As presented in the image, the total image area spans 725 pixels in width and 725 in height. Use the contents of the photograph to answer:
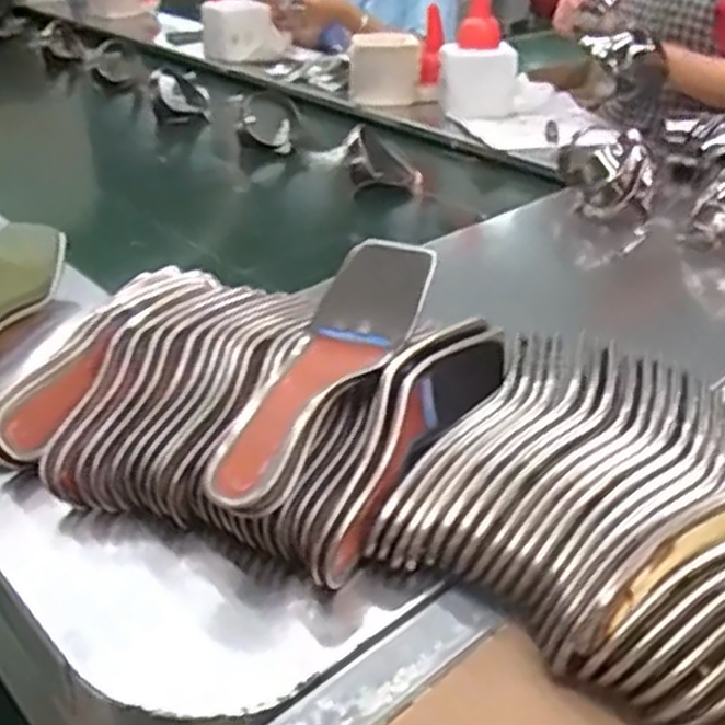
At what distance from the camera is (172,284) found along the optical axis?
749mm

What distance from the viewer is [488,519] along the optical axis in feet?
1.79

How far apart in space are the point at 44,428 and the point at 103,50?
1.35 meters

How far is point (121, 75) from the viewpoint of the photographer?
1.78 meters

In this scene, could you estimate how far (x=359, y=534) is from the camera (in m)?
0.55

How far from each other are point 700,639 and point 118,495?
0.38 m

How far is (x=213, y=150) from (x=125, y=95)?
0.976ft

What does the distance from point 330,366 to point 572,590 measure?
217 millimetres

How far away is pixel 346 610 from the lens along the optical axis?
0.55 metres

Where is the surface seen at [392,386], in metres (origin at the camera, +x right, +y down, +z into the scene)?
(0.021, 0.016, 0.596)

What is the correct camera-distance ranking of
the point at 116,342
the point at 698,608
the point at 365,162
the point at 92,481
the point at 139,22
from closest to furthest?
the point at 698,608 → the point at 92,481 → the point at 116,342 → the point at 365,162 → the point at 139,22

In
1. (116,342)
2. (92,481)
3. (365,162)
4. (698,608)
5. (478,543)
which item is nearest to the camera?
(698,608)

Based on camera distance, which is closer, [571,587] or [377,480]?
[571,587]

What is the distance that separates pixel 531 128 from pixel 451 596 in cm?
100.2

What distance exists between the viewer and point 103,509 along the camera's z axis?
2.009ft

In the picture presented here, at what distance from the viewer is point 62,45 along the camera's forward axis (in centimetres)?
184.9

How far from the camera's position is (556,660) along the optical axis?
1.568 ft

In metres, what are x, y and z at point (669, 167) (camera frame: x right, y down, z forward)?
(0.427, -0.272, 1.188)

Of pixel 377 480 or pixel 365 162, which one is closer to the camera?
pixel 377 480

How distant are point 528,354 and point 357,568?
0.20m

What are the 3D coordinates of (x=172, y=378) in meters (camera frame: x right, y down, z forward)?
(-0.144, 0.012, 0.661)

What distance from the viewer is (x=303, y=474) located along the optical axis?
56.8 centimetres

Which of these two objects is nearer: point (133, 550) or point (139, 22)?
point (133, 550)
